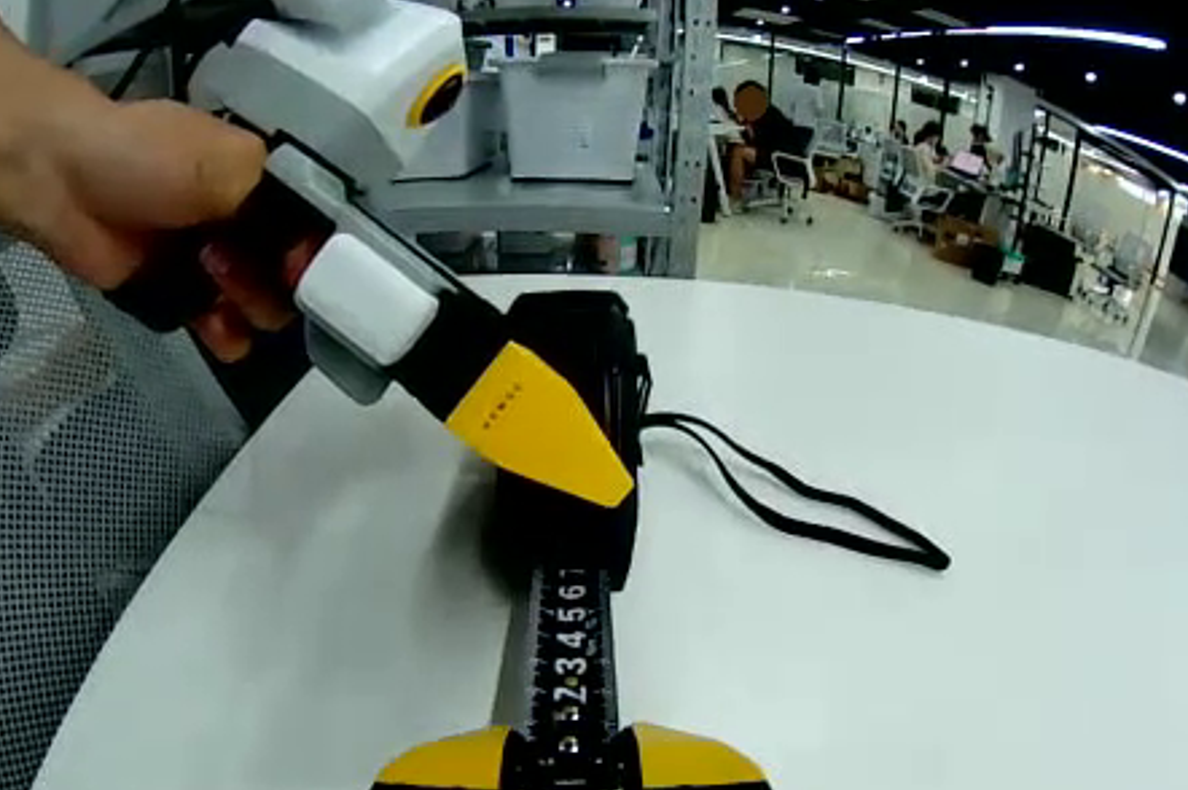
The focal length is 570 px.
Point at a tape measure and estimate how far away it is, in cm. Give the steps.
Pixel: (571, 635)
Edge pixels: (530, 679), (614, 679)
Size in the image = 614 - 530 = 84 px
Actual size ~ 2.0 cm
Depth = focal length * actual size / size in the image = 570 * 2.0 / 84 = 13.6 cm
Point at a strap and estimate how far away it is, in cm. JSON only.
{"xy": [923, 554], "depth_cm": 20.1}
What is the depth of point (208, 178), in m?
0.119
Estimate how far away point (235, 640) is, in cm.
16.7
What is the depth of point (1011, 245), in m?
3.535
